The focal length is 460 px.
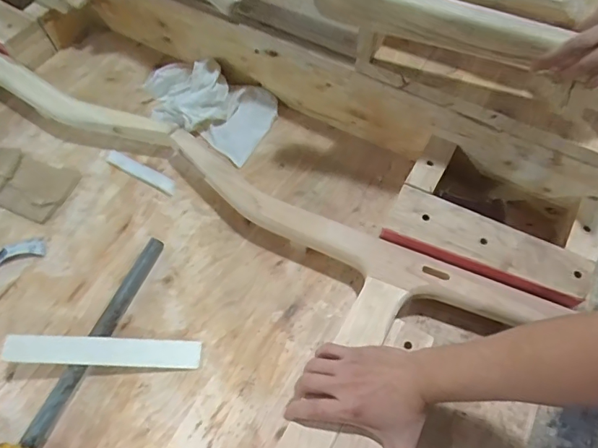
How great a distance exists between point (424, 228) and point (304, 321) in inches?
7.61

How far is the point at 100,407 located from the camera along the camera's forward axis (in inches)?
21.85

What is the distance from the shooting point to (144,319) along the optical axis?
1.993 feet

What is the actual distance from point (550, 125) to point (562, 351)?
0.285 metres

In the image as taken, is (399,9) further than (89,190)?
No

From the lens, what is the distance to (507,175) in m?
0.631

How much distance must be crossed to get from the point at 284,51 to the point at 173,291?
14.55 inches

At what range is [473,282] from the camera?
0.558m

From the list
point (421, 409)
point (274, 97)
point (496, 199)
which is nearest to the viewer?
point (421, 409)

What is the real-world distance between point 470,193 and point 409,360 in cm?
31.6

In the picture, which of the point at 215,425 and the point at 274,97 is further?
the point at 274,97

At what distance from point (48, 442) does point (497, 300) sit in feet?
1.828

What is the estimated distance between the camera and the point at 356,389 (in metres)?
0.466

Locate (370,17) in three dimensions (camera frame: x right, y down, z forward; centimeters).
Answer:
(7.9, -22.6, 50.3)

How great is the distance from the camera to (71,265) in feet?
2.097

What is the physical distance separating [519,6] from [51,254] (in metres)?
0.659

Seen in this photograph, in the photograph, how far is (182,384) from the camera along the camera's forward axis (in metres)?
0.561

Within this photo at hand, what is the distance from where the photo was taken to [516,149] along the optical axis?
0.585 meters

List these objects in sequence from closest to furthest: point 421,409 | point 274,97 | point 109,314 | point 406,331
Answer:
1. point 421,409
2. point 406,331
3. point 109,314
4. point 274,97

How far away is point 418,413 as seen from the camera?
462 mm

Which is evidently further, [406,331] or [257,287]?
[257,287]

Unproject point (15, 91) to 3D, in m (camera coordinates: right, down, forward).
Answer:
(-0.453, -0.212, 0.733)

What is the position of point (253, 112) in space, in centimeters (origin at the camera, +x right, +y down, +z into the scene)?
(-7.4, -18.0, 74.0)
